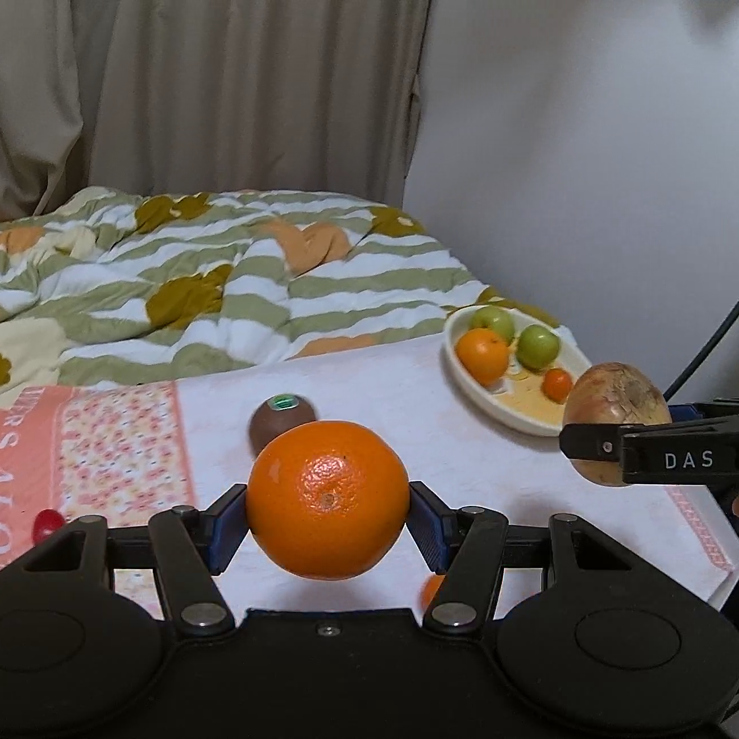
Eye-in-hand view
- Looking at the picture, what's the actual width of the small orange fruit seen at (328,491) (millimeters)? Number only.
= 53
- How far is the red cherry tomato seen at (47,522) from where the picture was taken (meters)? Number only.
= 0.235
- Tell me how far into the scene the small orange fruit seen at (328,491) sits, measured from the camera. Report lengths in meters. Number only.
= 0.125
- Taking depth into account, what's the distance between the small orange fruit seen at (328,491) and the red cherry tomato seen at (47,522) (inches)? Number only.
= 9.0
